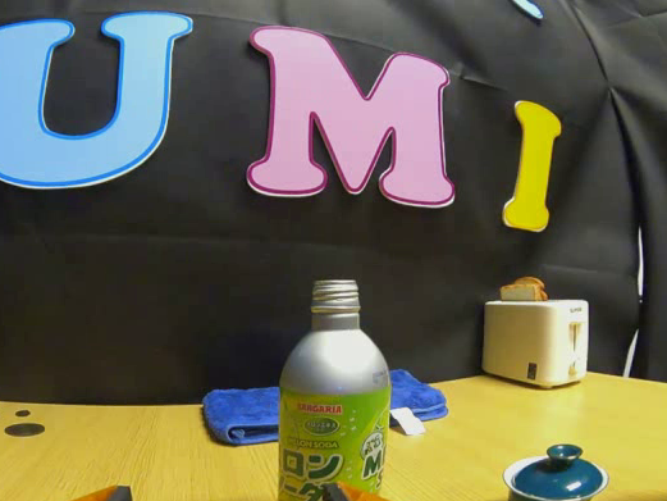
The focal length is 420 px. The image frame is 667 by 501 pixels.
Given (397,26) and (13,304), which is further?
(397,26)

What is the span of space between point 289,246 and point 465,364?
0.428m

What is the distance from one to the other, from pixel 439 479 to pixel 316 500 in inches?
8.12

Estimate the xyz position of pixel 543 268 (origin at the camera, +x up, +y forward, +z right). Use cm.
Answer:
(-2.6, 77.6, 44.3)

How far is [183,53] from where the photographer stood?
0.459 metres

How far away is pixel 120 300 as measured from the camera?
0.440 meters

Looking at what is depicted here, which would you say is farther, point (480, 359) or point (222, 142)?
point (480, 359)

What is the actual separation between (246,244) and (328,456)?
1.216 ft

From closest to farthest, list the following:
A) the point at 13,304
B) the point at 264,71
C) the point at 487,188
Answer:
the point at 13,304, the point at 264,71, the point at 487,188

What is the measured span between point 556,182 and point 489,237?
279 millimetres

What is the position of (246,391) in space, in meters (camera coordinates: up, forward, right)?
(-0.203, 0.483, -0.106)

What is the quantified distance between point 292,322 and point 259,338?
51 mm

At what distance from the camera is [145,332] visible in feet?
1.489

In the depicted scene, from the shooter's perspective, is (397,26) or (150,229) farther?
(397,26)

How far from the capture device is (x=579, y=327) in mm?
662

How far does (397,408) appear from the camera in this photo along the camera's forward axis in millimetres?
509

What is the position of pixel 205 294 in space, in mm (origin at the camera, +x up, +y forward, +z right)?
(-60, 485, -158)

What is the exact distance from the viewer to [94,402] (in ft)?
1.408

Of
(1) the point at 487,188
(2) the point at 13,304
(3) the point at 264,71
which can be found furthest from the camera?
(1) the point at 487,188

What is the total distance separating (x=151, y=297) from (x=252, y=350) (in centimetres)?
15.3

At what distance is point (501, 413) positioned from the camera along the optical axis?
1.674ft

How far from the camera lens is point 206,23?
0.476m

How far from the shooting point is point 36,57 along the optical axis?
0.379m
